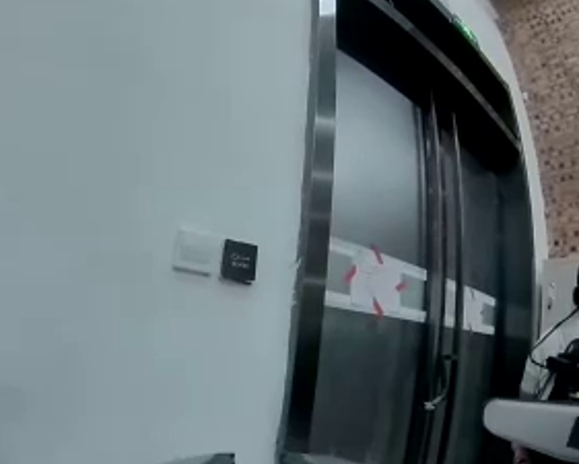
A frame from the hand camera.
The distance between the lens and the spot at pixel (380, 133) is 1.30 m.
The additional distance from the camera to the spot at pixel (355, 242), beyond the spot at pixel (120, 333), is 0.61 m.
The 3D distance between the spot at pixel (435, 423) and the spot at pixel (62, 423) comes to 1.56 m.
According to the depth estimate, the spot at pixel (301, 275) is 0.71 m from the camera.
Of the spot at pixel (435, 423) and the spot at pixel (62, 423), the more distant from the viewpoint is the spot at pixel (435, 423).
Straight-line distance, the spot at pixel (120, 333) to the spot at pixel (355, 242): 0.81 m.
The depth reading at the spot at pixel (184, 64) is 0.65 m.
